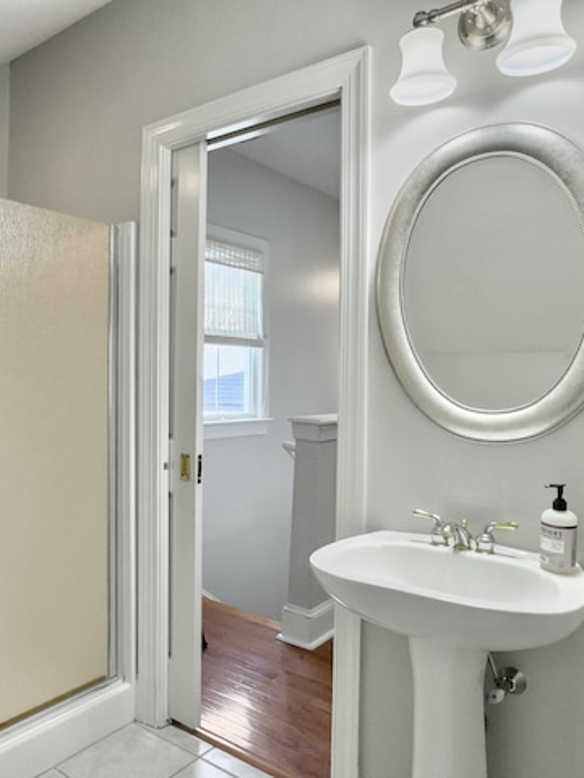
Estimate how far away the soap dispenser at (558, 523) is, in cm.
123.1
